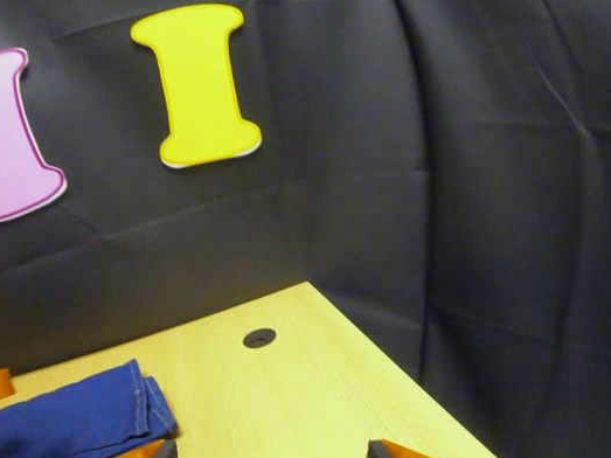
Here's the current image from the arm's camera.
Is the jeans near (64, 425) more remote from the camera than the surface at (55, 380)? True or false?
False.
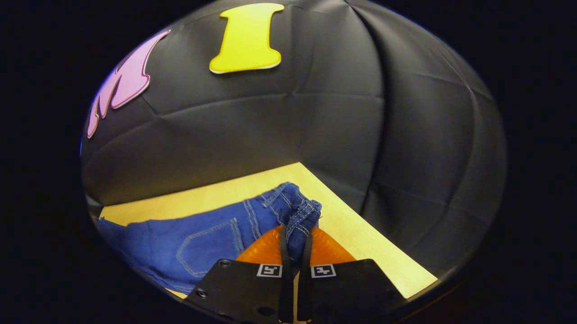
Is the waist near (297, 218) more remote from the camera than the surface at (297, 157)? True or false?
False.
